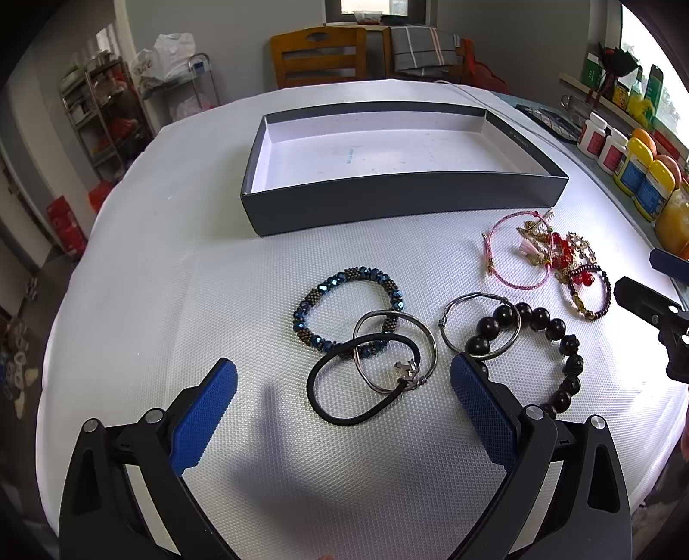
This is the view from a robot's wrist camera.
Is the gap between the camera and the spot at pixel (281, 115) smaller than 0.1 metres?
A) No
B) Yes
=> A
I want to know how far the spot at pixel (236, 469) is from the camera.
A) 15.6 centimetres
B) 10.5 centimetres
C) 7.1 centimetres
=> B
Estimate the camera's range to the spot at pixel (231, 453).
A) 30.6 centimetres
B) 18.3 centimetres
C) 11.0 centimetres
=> C
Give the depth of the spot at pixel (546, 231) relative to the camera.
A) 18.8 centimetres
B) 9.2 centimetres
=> A
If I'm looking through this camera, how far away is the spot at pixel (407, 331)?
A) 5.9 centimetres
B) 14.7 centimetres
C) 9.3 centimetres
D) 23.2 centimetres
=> B
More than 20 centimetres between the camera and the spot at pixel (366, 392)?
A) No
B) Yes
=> A
